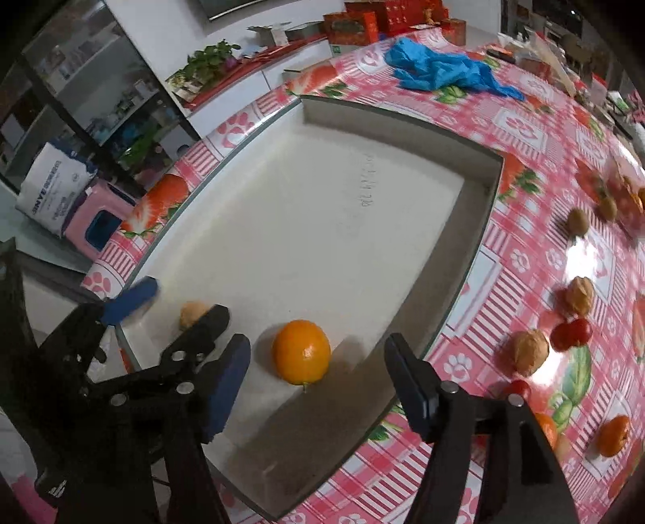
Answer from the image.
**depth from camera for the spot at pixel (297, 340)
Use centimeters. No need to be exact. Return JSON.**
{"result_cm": 13}

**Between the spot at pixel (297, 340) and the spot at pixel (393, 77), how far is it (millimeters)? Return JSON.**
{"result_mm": 366}

